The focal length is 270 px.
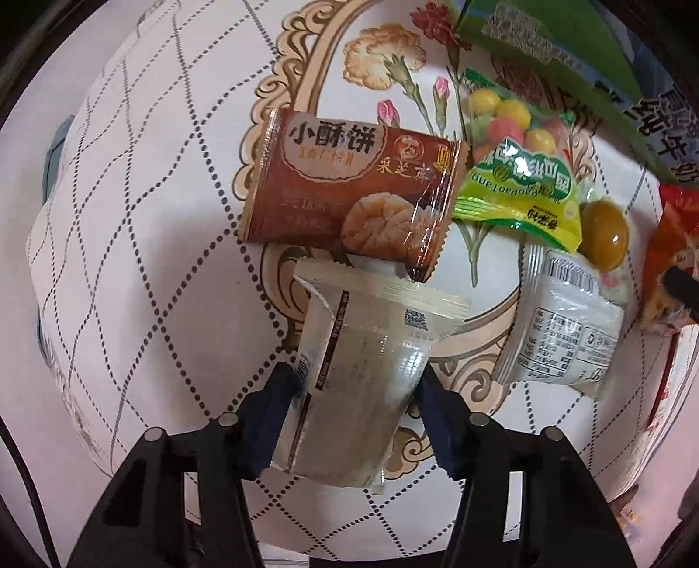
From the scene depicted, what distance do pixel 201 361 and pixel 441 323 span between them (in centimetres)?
11.0

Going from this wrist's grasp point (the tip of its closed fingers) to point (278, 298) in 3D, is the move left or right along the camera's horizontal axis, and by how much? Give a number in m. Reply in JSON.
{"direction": "left", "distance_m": 0.031}

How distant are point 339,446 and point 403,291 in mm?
66

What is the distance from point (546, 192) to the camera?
0.269 feet

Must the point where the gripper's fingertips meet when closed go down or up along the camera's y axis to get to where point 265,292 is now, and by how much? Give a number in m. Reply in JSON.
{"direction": "up", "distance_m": 0.036}

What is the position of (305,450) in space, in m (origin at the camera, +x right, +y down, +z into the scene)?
(-0.019, 0.063, 0.095)

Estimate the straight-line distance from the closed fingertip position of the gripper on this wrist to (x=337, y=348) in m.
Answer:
0.041

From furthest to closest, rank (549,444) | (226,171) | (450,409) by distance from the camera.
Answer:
(226,171), (450,409), (549,444)

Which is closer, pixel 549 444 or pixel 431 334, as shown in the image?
pixel 549 444

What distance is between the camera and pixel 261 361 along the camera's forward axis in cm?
11.5

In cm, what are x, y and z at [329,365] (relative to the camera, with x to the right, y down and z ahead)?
(-0.8, 2.5, 9.3)

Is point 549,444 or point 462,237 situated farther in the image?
point 462,237

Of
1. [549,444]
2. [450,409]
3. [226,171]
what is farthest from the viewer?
[226,171]

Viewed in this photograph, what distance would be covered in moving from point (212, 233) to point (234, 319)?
0.134 ft

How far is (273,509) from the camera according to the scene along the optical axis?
12.2cm

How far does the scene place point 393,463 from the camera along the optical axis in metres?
0.118

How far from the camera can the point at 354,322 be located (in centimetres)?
9.2

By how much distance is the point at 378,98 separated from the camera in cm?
10.3

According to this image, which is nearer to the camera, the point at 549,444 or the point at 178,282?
the point at 549,444

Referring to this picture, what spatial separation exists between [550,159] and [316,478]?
0.167m

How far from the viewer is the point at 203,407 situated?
0.383 ft

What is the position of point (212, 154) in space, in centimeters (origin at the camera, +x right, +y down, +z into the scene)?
(-6.8, -6.9, 10.7)

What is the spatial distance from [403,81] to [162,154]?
0.437 feet

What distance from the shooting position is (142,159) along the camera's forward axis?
0.346 feet

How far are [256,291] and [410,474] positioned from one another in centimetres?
12.3

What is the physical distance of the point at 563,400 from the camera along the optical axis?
11.5cm

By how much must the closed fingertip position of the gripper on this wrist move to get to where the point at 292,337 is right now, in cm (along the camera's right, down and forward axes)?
(-2.5, -1.6, -1.7)
